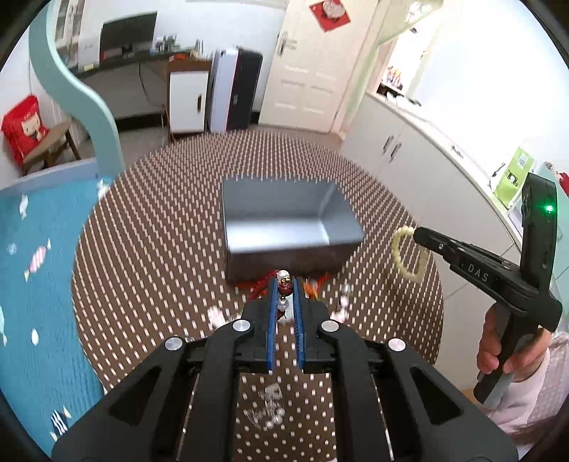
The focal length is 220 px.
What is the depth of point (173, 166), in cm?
32.5
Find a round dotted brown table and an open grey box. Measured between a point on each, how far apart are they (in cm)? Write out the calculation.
Round dotted brown table: at (160, 230), depth: about 24.3 cm
Open grey box: at (285, 227), depth: about 29.1 cm
Difference across the image: about 15.6 cm
Depth difference = 29.1 - 24.3 = 4.8 cm
Total distance = sqrt(difference across the image^2 + depth difference^2) = sqrt(15.6^2 + 4.8^2) = 16.3 cm
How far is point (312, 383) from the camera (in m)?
0.17
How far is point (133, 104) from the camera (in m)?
1.48
